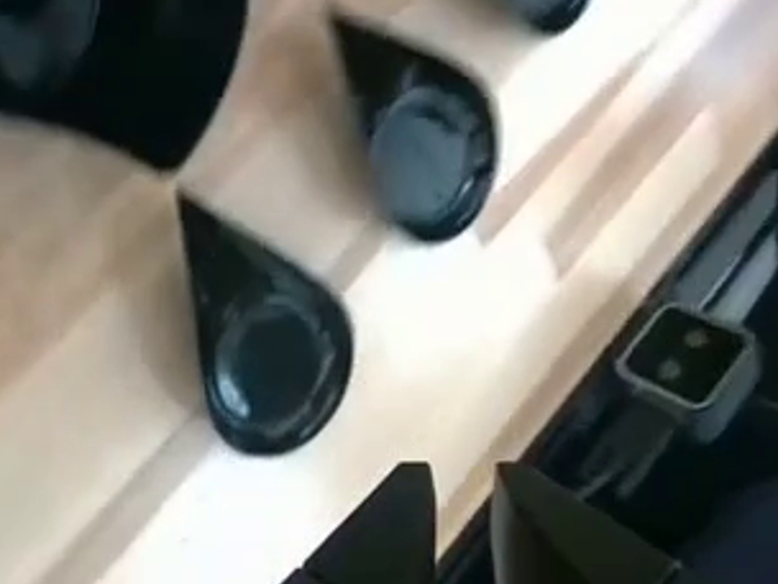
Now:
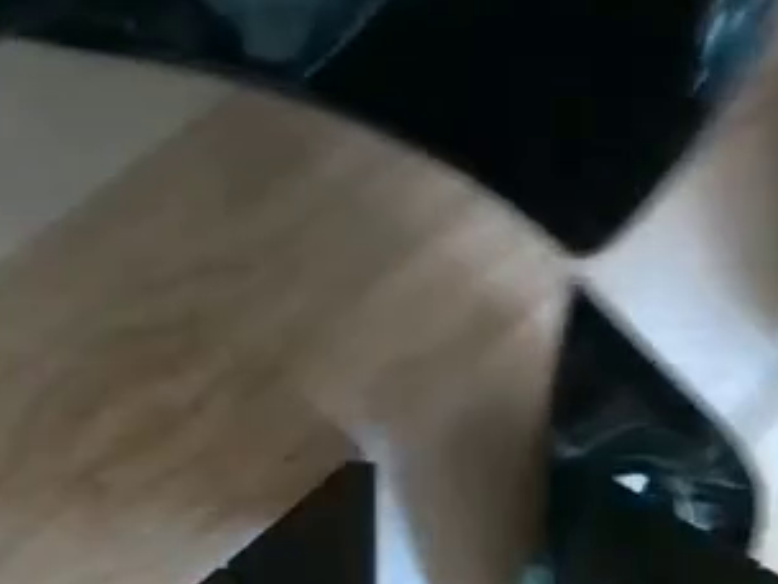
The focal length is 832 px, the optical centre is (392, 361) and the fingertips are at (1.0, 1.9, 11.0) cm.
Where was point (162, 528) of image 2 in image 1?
[0, 343]
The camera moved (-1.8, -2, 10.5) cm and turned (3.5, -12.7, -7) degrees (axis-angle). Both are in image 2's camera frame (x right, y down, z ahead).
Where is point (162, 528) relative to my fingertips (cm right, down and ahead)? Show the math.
Same point in image 1: (0, 343)
Lens distortion: small
With the camera's turn undone = (0, 343) rotated by (-3.5, 12.7, 7) degrees = (209, 360)
Shift in y = 360 − 528 = -168 px
Pixels from centre = 360 − 361 = -1 px
Depth = (focal length × move down − pixels from centre × move ahead) ÷ shift = (832 × (-2) − (-1) × 10.5) ÷ (-168) = (-1664 − (-10.5)) ÷ (-168) = -1653.5 ÷ (-168) = 9.8 cm
Right of the camera = (x − centre x) × depth ÷ focal length = (162 − 392) × 9.8 ÷ 832 = -2.7 cm
Down from the camera = (y − centre y) × depth ÷ focal length = (528 − 361) × 9.8 ÷ 832 = 2.0 cm
Offset = (right, down, depth) − fingertips = (-2.7, 2.0, 9.8) − (1.0, 1.9, 11.0) = (-3.7, 0.1, -1.2) cm
Between the fingers? maybe
